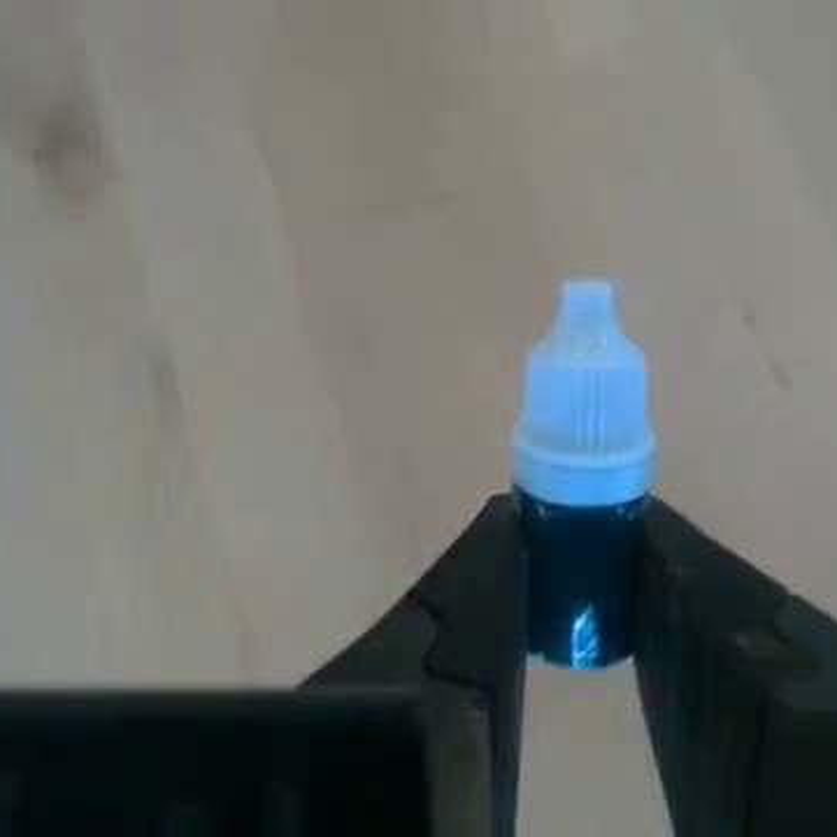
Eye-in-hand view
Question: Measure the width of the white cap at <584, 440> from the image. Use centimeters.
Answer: Around 1.4 centimeters

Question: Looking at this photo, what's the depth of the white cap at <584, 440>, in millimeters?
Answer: Around 89 millimeters

